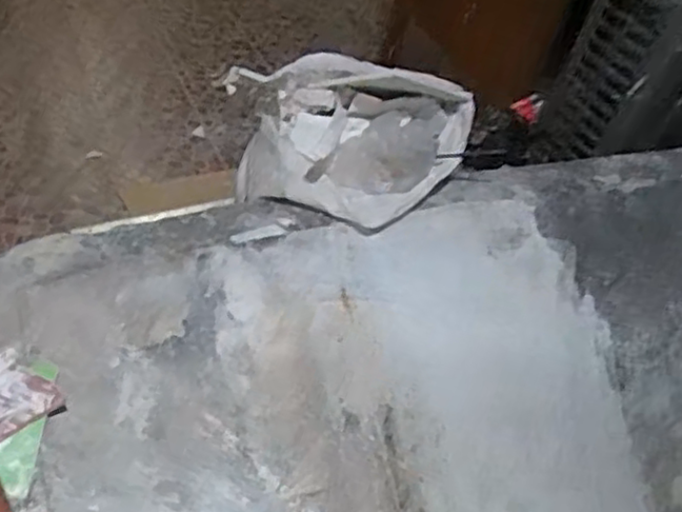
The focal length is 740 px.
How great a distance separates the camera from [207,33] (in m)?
2.48

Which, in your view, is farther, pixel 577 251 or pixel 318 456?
pixel 577 251

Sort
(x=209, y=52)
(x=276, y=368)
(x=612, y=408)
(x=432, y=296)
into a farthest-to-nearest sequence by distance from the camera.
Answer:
(x=209, y=52), (x=612, y=408), (x=432, y=296), (x=276, y=368)

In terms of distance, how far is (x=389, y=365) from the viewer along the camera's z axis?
3.608 ft

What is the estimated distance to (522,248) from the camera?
3.957ft

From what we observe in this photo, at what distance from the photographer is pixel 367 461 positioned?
1086 millimetres

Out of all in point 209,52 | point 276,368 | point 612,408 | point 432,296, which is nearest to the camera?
point 276,368

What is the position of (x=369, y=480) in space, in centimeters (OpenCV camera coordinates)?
(3.9, 33.1, 108.4)

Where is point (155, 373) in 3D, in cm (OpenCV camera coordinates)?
(-24.7, 15.6, 95.0)

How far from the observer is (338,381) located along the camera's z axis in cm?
107.1

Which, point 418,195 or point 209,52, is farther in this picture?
point 209,52

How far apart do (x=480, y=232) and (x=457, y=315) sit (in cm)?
13.5

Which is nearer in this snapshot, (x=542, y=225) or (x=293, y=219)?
(x=293, y=219)

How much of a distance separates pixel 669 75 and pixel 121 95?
142.2 cm

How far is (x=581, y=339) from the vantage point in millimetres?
1249

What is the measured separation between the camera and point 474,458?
1.15 meters

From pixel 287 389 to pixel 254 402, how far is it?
0.05 m

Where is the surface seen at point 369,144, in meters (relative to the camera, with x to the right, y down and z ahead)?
(0.039, -0.164, 1.120)

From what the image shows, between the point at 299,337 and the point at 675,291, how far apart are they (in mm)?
678

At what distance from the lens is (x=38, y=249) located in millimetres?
953

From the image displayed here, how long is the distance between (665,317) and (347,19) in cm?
171.7

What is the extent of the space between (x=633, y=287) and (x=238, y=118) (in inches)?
47.08

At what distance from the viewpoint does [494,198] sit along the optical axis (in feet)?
3.92
